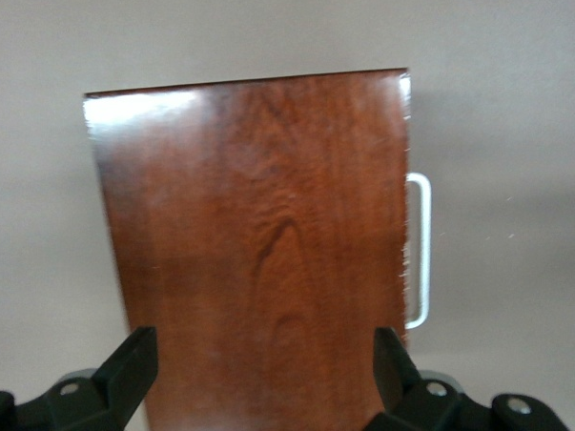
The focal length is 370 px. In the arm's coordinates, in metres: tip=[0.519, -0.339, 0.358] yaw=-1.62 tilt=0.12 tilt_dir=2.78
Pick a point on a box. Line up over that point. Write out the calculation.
Box: at (267, 250)
Spot straight below the gripper: (282, 242)
Gap right in the picture ≈ -0.013 m
Gap up in the picture ≈ -0.007 m
Picture right, in the arm's axes = (cos(yaw), sin(yaw)) = (cos(-1.62), sin(-1.62)) = (-0.049, -0.999)
Picture up, in the arm's axes = (-sin(yaw), cos(yaw)) = (0.999, -0.049)
Move = gap right × picture right + gap up × picture up = -0.013 × (-0.049, -0.999) + (-0.007) × (0.999, -0.049) = (-0.006, 0.013) m
Target = tip + move = (0.519, -0.339) + (-0.006, 0.013) = (0.513, -0.326) m
Length of the move = √((-0.006)² + 0.013²) = 0.014 m
Already lined up (within 0.02 m)? 0.014 < 0.02, so yes
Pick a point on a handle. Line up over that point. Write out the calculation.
Handle: at (425, 251)
Spot straight below the gripper: (282, 242)
Gap right in the picture ≈ 0.194 m
Gap up in the picture ≈ -0.081 m
Picture right, in the arm's axes = (cos(yaw), sin(yaw)) = (cos(-1.62), sin(-1.62)) = (-0.049, -0.999)
Picture up, in the arm's axes = (-sin(yaw), cos(yaw)) = (0.999, -0.049)
Move = gap right × picture right + gap up × picture up = 0.194 × (-0.049, -0.999) + (-0.081) × (0.999, -0.049) = (-0.090, -0.190) m
Target = tip + move = (0.519, -0.339) + (-0.090, -0.190) = (0.429, -0.529) m
Length of the move = √((-0.090)² + (-0.190)²) = 0.210 m
Already lined up (within 0.02 m)? 0.210 ≥ 0.02, so no
